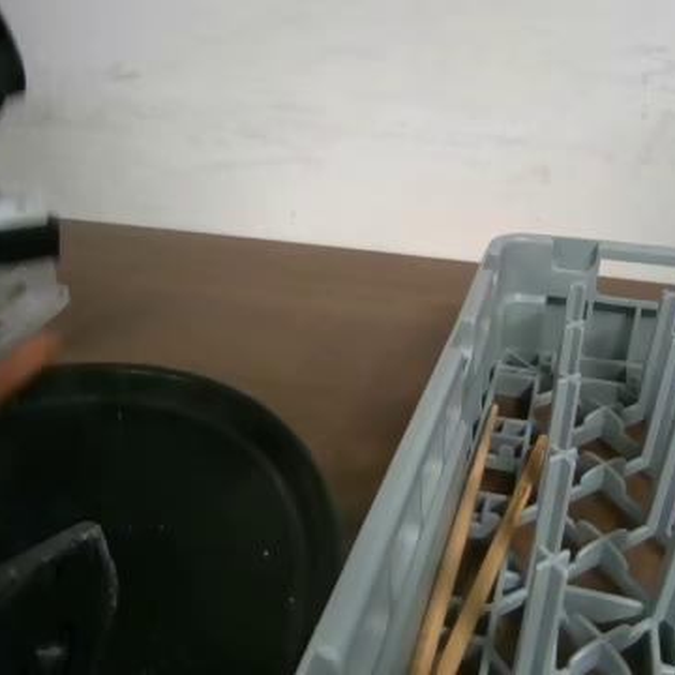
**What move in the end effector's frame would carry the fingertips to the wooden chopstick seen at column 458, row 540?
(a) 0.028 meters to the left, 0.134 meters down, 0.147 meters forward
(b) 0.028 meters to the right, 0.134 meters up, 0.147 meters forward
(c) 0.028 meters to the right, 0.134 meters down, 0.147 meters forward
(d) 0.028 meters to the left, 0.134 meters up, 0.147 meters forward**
c

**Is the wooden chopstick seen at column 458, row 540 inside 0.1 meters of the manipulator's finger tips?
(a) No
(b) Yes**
a

